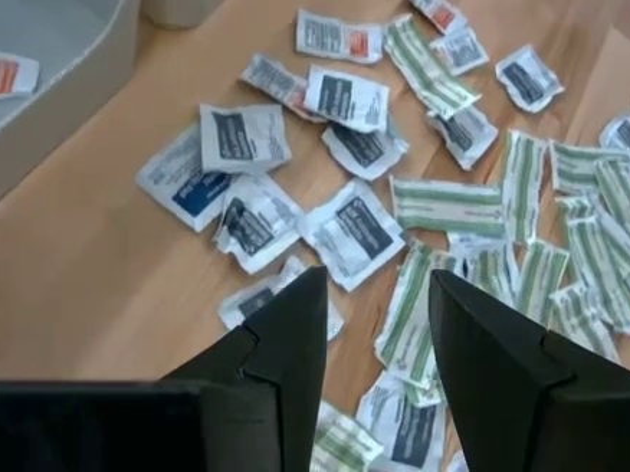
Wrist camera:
1. For 'the gripper does not have the green-and-white bandage strip at <445, 206> on its ___ side' to be inaccurate in the camera view, which word goes in the blank, left or right?
right
2. If this photo were mirrored left to right, would the green-and-white bandage strip at <445, 206> end up on the right half?
no
